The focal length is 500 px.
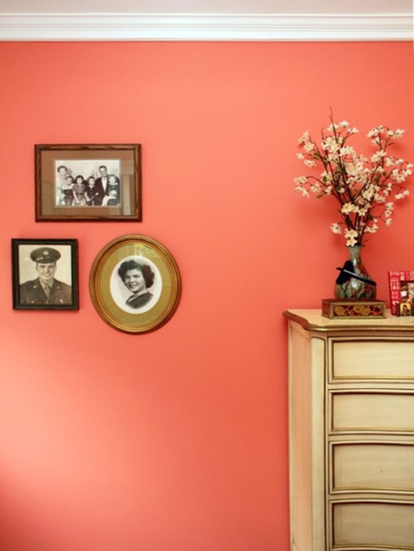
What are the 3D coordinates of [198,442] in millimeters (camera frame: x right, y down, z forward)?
(-49, 936, 2811)

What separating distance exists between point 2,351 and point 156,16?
203 cm

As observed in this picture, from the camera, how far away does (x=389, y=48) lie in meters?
2.79

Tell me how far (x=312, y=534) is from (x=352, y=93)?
89.1 inches

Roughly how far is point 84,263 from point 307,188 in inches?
51.6

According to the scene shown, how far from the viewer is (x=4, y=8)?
8.78 feet

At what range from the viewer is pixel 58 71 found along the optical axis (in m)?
2.79

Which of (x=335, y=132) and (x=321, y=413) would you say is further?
(x=335, y=132)

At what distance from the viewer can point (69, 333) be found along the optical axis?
111 inches

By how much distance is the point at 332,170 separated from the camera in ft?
8.71

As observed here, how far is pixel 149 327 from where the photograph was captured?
279 cm

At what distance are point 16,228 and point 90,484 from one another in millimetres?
1490

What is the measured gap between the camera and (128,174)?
2.78 m

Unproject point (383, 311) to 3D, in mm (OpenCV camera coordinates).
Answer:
(826, 170, 2357)

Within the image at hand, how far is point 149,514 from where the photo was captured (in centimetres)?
280

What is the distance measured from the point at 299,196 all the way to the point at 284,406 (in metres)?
1.18

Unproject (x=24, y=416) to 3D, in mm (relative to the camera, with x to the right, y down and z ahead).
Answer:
(-1022, 788, 2812)

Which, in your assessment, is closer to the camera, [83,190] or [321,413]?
[321,413]

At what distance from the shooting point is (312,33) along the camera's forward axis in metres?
2.76

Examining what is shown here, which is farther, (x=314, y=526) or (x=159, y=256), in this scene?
(x=159, y=256)

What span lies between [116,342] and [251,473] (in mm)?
1055
